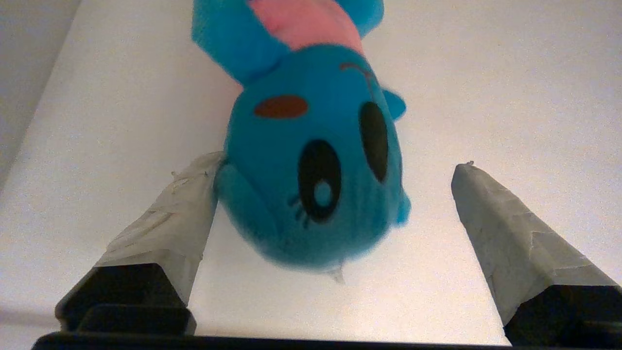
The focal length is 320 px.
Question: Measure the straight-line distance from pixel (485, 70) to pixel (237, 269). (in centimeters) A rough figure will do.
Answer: Around 27 centimeters.

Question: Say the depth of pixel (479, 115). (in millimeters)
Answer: Around 271 millimeters.

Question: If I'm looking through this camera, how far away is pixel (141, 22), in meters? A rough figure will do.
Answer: Around 0.21 meters.

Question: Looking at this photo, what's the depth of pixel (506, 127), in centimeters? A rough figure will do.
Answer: Around 28 centimeters.

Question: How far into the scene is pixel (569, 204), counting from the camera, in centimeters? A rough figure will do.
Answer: Around 28 centimeters.

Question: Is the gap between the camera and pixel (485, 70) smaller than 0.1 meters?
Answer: No.

